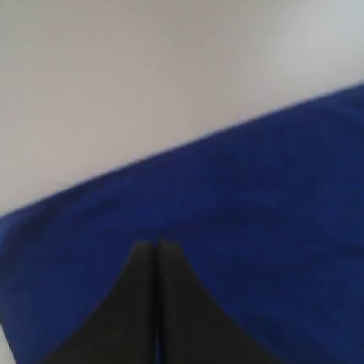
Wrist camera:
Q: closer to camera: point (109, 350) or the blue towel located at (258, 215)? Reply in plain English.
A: Measured from the camera, the closer of point (109, 350) and the blue towel located at (258, 215) is point (109, 350).
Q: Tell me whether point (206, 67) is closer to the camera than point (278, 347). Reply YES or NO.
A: NO
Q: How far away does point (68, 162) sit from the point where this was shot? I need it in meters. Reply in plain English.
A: Point (68, 162) lies at roughly 0.283 m from the camera.
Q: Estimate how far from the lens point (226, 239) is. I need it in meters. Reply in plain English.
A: Point (226, 239) is at a depth of 0.283 m.
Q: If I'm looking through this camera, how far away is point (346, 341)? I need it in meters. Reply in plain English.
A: In camera coordinates, point (346, 341) has a depth of 0.277 m.
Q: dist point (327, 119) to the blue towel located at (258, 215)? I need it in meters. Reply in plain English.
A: distance from point (327, 119) to the blue towel located at (258, 215) is roughly 0.102 m
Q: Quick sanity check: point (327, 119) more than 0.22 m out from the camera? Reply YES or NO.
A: YES
